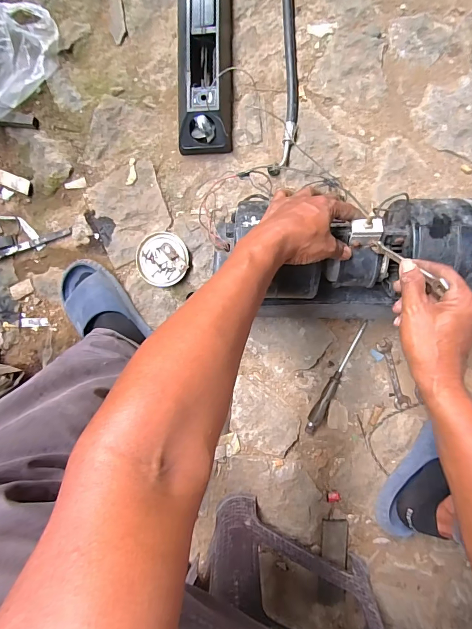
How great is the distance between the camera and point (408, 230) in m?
0.421

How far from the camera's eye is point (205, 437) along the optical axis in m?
0.242

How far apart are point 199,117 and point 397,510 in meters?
0.773

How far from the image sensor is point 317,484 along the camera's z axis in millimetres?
702

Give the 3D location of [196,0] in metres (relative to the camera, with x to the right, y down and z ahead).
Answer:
(-0.071, -0.567, 0.643)

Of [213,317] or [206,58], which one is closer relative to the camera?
[213,317]

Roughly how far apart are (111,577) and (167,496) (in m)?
0.050

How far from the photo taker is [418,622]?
68.2 cm

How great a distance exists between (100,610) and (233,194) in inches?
26.14

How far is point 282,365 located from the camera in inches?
27.83

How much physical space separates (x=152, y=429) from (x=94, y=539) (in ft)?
0.201

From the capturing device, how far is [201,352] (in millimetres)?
254

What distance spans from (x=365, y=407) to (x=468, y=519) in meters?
0.389

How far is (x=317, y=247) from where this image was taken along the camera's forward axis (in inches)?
14.53

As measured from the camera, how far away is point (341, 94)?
686 mm

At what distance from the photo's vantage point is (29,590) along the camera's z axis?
0.164m

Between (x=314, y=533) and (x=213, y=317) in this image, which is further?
(x=314, y=533)

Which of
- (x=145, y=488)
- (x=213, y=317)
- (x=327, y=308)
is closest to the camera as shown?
(x=145, y=488)

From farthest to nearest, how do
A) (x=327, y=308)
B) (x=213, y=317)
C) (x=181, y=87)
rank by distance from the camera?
(x=181, y=87)
(x=327, y=308)
(x=213, y=317)

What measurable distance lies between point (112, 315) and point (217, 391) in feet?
1.437

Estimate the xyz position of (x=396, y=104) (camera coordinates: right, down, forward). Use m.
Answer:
(0.308, -0.404, 0.685)

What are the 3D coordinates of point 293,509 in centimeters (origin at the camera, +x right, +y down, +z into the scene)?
(11.2, 37.8, 69.2)
